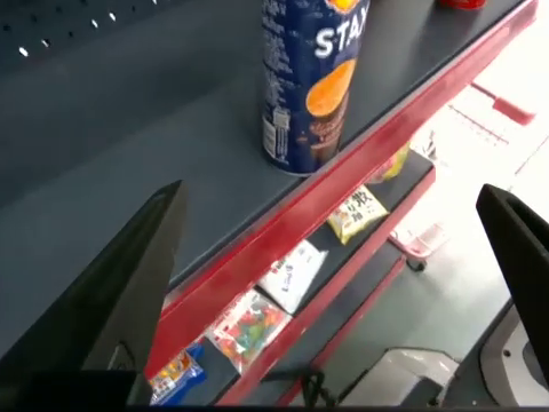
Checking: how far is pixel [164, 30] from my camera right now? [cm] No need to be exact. 44 cm
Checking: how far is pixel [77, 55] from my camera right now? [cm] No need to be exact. 41 cm
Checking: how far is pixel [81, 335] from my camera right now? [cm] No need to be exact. 7 cm
